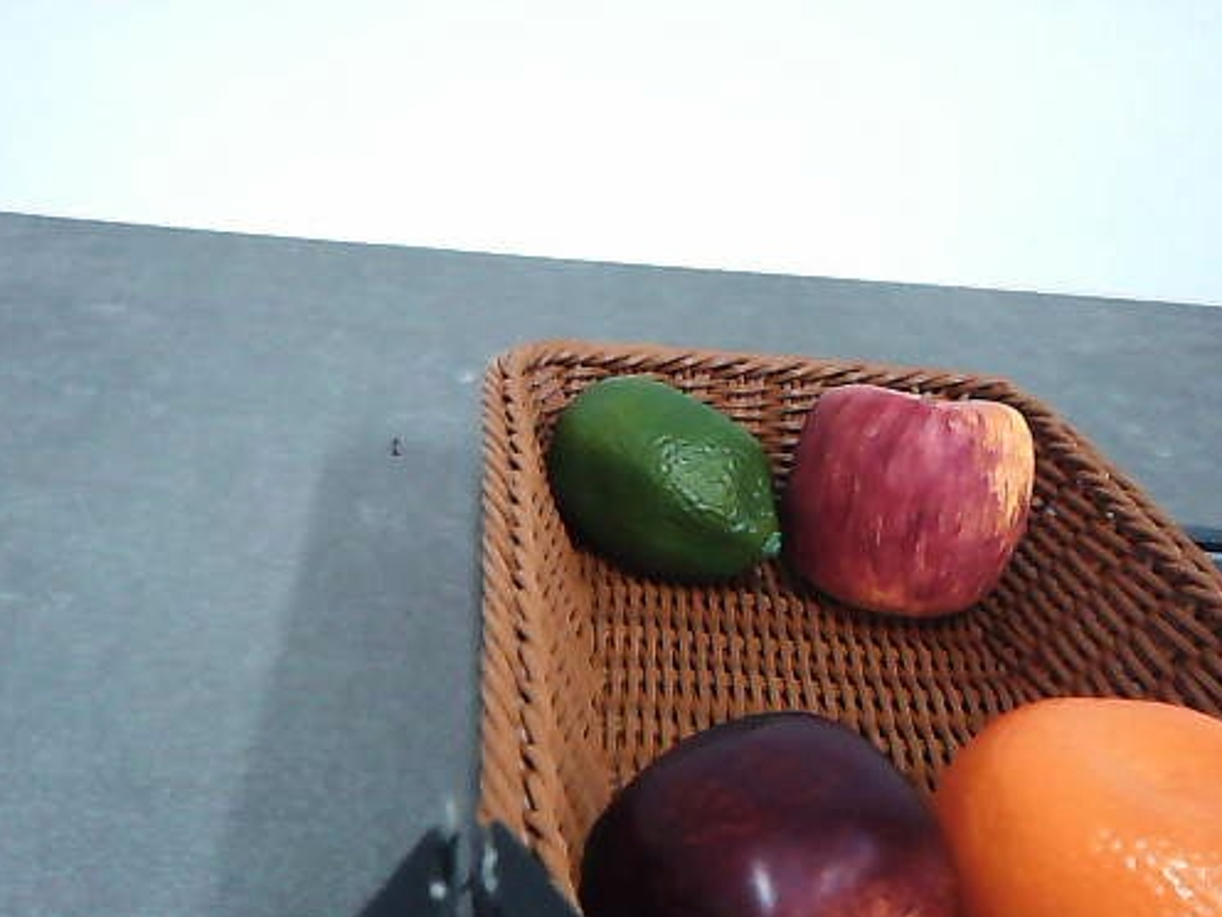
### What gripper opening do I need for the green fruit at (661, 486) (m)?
0.057 m

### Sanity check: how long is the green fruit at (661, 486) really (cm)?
8.1 cm

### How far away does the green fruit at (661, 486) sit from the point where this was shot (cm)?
34.7 cm

